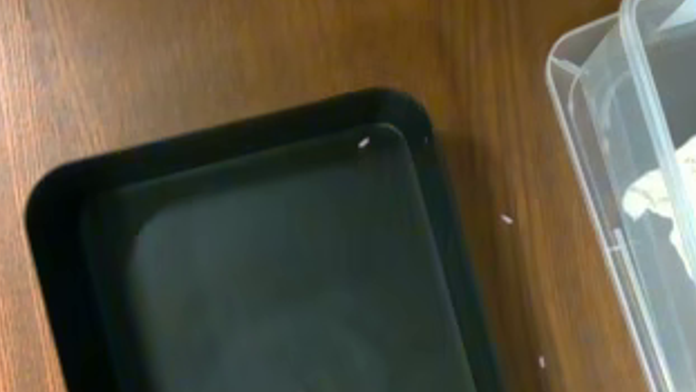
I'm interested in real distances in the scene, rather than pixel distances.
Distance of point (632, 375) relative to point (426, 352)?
113mm
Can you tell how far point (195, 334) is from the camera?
375mm
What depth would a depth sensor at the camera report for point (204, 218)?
380mm
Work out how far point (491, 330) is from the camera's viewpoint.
361mm
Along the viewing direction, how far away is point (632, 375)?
371mm
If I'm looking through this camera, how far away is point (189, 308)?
376mm
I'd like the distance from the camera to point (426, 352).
372mm
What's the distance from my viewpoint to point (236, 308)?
376mm
